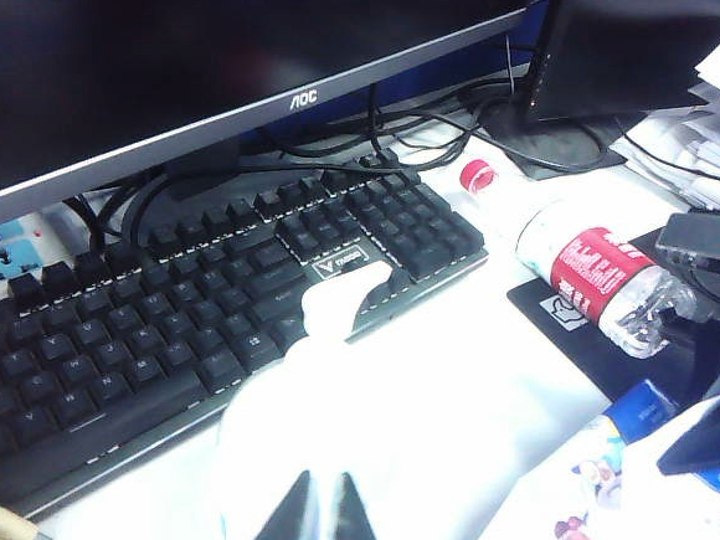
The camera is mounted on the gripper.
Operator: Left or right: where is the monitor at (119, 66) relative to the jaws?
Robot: left
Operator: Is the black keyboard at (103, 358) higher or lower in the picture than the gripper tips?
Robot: higher
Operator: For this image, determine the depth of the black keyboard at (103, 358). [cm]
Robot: 31.8 cm
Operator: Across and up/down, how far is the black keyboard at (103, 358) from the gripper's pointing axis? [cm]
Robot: left by 14.8 cm, down by 12.6 cm
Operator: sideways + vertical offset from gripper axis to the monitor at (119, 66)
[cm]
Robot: left by 11.5 cm, up by 2.8 cm
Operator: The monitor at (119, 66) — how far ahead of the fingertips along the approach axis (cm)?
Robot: 21.0 cm
